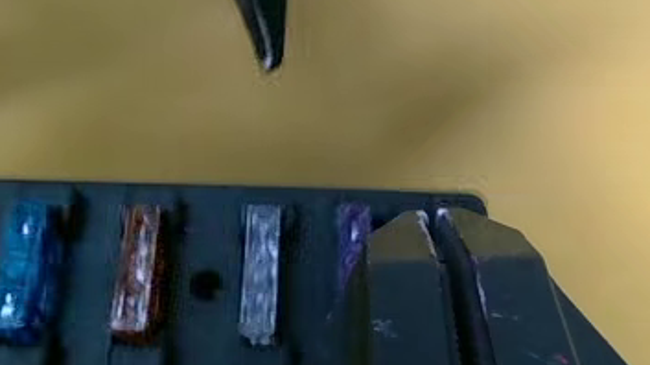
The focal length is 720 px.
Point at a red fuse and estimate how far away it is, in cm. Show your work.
Position in the image: (139, 305)
Edge pixels: (132, 341), (151, 205)
Apparent size = sqrt((151 - 132)**2 + (341 - 205)**2) = 137 px
True size ~ 2.2 cm
Depth = focal length * true size / apparent size = 720 * 2.2 / 137 = 11.6 cm
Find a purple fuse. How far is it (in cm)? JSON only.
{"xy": [352, 216], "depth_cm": 12.2}
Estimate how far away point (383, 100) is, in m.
0.160
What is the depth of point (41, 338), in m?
0.101
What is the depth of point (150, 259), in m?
0.110
